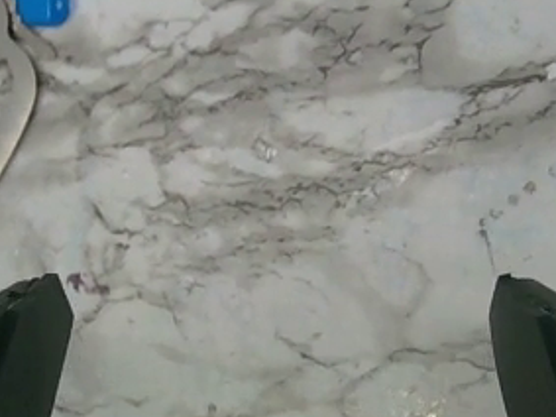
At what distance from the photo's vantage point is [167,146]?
0.355 meters

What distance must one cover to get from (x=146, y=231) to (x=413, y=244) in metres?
0.126

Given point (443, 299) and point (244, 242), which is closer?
point (443, 299)

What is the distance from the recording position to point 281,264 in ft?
1.079

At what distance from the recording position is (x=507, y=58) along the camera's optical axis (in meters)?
0.293

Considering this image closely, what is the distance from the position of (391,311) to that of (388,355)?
0.017 m

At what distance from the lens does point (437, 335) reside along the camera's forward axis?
30.1cm

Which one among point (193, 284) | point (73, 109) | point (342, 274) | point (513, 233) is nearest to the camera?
point (513, 233)

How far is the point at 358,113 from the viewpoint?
0.317 meters

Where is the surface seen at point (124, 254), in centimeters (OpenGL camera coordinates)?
(-7.1, -2.1, -36.2)

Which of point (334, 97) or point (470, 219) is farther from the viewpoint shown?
point (334, 97)

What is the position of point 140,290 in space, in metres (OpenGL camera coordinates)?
(-0.063, -0.037, -0.358)

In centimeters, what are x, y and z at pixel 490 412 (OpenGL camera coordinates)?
(8.1, -7.7, -29.1)

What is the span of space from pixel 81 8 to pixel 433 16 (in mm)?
175

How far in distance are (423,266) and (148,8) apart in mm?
176

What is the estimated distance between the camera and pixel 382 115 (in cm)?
31.3

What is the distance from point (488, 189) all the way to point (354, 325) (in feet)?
0.252

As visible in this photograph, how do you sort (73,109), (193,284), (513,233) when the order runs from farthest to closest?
(73,109) > (193,284) > (513,233)

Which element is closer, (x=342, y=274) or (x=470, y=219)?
(x=470, y=219)

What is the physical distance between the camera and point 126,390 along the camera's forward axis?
35.9cm

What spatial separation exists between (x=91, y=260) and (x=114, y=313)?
0.092 ft

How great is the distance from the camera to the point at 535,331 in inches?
4.73

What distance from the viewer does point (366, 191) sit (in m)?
0.315
